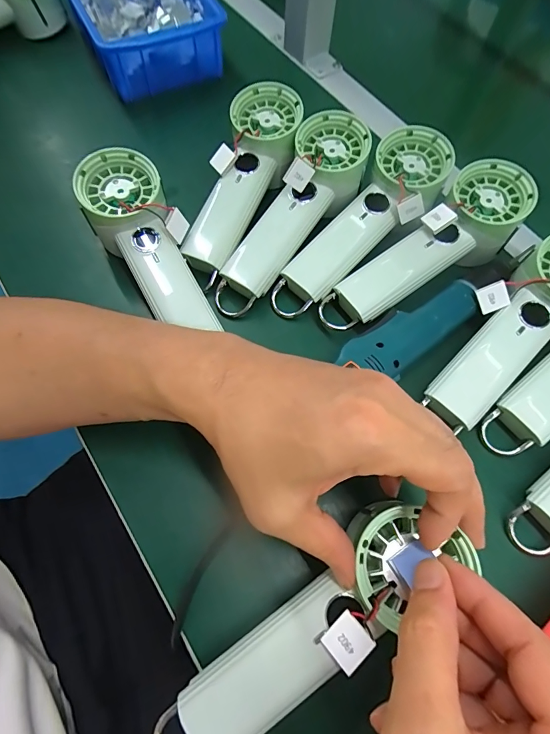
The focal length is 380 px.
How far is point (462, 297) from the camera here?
29.5 centimetres

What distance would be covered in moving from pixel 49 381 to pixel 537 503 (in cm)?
31.1

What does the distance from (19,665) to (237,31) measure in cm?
59.2

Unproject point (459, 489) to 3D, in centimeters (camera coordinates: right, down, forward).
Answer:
(7.8, 5.1, 16.1)

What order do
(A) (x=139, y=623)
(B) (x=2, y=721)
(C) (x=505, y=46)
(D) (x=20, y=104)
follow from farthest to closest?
(C) (x=505, y=46), (D) (x=20, y=104), (A) (x=139, y=623), (B) (x=2, y=721)

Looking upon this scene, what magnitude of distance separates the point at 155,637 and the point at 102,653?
45 mm

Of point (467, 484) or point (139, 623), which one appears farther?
point (139, 623)

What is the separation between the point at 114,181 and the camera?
0.978ft

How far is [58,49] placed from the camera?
0.477m

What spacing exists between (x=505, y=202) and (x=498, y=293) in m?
0.081

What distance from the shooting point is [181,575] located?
248mm

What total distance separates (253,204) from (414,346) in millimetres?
181

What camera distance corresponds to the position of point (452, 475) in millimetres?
159

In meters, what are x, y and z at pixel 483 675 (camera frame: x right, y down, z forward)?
(0.093, 0.139, 0.171)

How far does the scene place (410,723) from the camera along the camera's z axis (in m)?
0.131

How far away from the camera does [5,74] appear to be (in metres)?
0.447

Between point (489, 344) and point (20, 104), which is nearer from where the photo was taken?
point (489, 344)

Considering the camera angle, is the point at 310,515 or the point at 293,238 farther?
the point at 293,238

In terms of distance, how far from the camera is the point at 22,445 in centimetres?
103.4

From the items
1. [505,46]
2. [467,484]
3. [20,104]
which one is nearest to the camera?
[467,484]

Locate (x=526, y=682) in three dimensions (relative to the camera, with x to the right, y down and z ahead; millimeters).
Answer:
(91, 114, 138)

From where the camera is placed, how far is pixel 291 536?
7.10 inches

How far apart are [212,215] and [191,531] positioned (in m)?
0.243
